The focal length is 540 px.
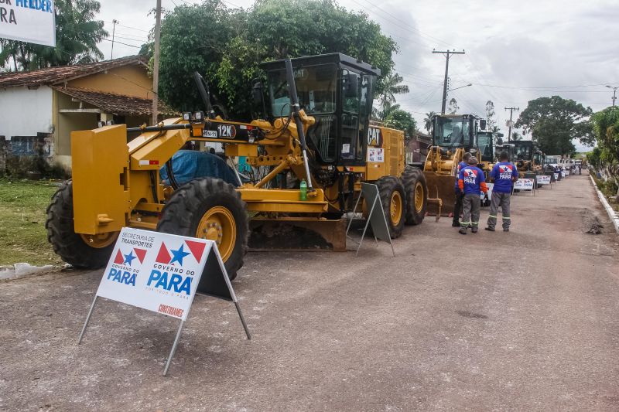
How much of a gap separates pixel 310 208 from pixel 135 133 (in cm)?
287

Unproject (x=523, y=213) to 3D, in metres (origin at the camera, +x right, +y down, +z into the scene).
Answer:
(6.49, 0.23, 16.53)

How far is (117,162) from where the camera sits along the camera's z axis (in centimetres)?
605

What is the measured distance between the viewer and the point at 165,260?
4.55 metres

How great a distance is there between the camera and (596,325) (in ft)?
18.7

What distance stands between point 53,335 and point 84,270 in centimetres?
236

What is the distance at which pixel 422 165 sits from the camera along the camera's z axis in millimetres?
16797

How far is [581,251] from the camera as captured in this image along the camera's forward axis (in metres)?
10.2

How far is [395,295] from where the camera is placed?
260 inches

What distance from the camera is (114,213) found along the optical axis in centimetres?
602

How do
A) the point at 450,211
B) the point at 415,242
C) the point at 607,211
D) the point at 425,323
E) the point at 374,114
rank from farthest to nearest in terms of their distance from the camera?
the point at 374,114
the point at 607,211
the point at 450,211
the point at 415,242
the point at 425,323

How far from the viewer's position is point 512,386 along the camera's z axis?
4168mm

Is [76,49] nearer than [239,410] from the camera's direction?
No

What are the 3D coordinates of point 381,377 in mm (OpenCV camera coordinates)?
(557, 1337, 4238)

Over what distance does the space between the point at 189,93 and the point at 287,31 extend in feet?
12.7

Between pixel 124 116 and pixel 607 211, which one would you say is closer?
pixel 607 211

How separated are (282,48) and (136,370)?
11.8 m

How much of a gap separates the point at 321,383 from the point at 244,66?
12.0 metres

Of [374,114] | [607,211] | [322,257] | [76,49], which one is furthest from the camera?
[374,114]

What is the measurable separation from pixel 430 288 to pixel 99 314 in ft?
13.0

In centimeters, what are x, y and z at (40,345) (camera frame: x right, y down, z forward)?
(-230, 119, 467)

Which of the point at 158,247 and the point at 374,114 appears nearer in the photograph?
the point at 158,247

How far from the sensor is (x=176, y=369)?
427 cm
